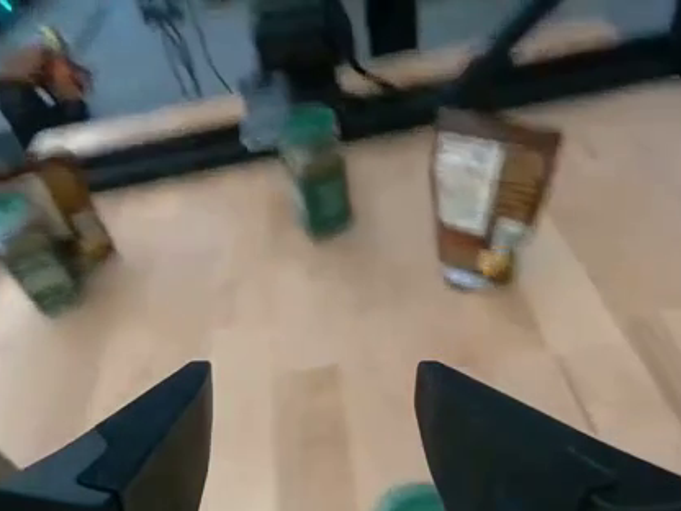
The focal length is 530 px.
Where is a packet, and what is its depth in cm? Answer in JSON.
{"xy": [495, 154], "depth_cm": 34.0}
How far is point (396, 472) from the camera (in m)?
0.315
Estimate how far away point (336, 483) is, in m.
0.318
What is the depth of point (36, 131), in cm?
232.7
